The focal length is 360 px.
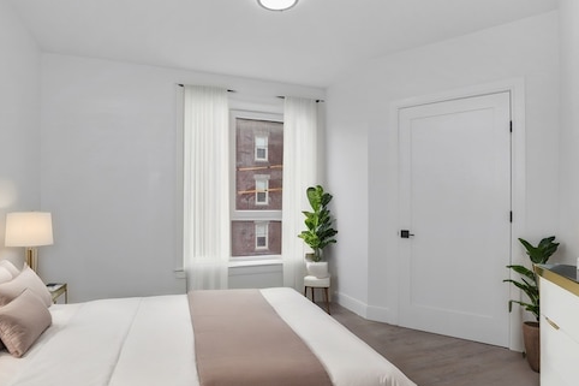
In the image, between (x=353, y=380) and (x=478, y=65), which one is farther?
(x=478, y=65)

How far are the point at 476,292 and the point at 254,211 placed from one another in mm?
2595

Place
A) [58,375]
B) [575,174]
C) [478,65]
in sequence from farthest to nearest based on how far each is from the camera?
[478,65]
[575,174]
[58,375]

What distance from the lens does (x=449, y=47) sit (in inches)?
139

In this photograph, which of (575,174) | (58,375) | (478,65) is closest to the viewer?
(58,375)

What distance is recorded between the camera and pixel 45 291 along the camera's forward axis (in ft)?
7.10

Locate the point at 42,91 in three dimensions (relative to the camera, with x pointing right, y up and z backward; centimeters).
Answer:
(-248, 101, -352)

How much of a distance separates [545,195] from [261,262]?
294 cm

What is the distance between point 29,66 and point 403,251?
400 centimetres

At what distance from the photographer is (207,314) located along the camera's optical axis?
6.99 ft

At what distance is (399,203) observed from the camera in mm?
3795

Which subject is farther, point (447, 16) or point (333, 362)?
point (447, 16)

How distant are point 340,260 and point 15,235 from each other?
3347 millimetres

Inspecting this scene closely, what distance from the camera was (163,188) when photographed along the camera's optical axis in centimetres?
396

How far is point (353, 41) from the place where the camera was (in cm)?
354

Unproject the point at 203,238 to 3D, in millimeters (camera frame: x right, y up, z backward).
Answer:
(-998, -530, -4081)

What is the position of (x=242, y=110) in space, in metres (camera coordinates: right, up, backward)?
(-0.60, 1.03, -4.51)

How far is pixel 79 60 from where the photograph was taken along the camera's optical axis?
3672 mm

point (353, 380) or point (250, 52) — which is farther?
point (250, 52)

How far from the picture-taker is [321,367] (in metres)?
1.47

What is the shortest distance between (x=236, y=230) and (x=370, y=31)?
8.75 ft

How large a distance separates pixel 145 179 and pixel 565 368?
3.72 metres

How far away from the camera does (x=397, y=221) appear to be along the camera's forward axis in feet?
12.5
